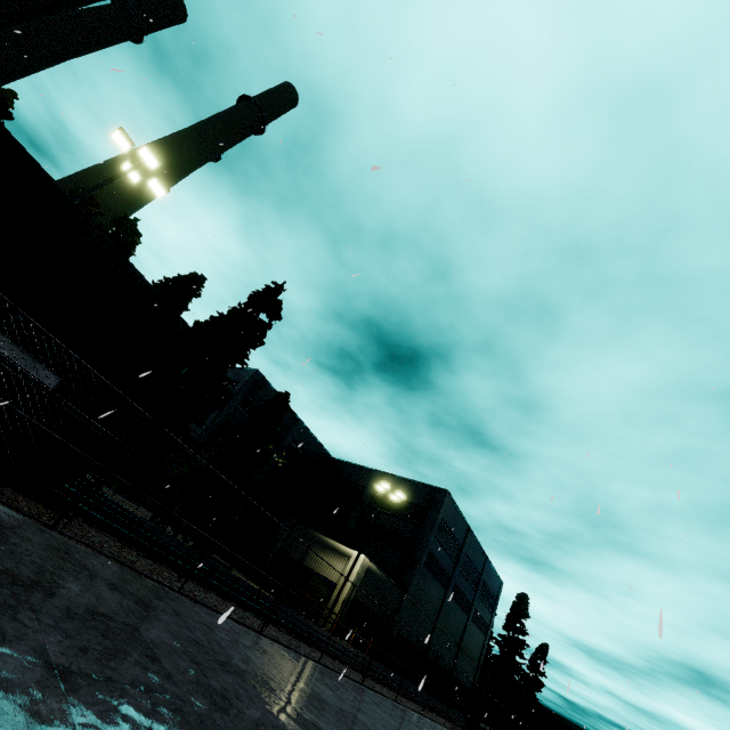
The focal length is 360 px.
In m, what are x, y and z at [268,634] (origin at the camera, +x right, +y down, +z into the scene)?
(-2.37, 6.62, 8.96)

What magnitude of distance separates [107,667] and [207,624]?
3.68 m

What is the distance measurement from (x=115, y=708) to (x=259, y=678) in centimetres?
325

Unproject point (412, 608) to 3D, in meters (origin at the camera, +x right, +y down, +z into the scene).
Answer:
(4.17, 21.45, 32.16)

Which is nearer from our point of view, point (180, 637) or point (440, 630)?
point (180, 637)

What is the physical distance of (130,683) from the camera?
2645 millimetres

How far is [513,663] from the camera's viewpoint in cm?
5816

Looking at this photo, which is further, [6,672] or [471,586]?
[471,586]

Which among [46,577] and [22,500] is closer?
[46,577]

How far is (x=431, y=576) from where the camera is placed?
34656mm

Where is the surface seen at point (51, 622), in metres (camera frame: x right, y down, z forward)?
(-2.37, 1.95, 2.76)

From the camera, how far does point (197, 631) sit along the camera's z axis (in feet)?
16.6

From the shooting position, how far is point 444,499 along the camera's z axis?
35594 mm

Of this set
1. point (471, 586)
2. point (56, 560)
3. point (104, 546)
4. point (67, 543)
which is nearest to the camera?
point (56, 560)

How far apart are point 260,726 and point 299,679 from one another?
349 centimetres

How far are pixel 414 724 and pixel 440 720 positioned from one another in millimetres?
9153

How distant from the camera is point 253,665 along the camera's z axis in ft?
17.1

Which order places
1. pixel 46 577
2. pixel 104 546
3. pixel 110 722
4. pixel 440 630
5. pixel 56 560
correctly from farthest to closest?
pixel 440 630, pixel 104 546, pixel 56 560, pixel 46 577, pixel 110 722

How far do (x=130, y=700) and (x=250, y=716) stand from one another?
1.55 meters

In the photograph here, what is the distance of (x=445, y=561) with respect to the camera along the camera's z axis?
36.8 metres

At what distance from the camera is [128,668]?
9.28 feet

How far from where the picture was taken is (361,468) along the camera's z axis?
4331 centimetres

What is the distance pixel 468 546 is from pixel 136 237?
148 feet
